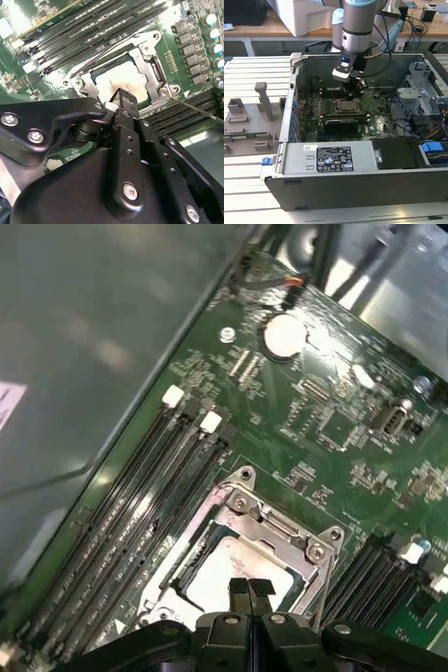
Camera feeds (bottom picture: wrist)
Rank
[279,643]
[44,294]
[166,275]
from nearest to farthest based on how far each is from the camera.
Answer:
[44,294] → [279,643] → [166,275]

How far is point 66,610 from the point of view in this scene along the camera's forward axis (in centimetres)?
19.0

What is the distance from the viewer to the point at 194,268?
0.463ft

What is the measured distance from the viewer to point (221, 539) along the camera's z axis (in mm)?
185

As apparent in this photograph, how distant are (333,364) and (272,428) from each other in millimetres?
44

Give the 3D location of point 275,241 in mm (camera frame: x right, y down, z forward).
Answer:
(27, -110, 197)

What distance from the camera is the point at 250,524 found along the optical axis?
184 millimetres

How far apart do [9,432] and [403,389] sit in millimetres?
177

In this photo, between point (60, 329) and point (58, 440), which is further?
point (58, 440)

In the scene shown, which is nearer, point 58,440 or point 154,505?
point 58,440

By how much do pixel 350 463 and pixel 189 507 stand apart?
8.6cm

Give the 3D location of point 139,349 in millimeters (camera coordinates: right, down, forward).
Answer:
(-32, -37, 140)

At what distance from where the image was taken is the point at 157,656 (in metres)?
0.09

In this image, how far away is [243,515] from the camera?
184 mm

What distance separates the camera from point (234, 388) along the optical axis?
18.7 centimetres

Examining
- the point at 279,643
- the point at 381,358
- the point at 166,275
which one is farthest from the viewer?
the point at 381,358

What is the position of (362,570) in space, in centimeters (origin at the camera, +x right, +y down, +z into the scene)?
(7.2, 6.3, 18.9)

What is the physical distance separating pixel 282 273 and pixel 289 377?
0.05 meters

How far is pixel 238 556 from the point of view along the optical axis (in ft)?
0.60

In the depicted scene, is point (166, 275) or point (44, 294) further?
point (166, 275)

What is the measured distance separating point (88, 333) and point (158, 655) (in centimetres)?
8.3

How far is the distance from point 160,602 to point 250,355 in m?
0.13

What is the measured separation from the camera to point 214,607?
0.610 ft
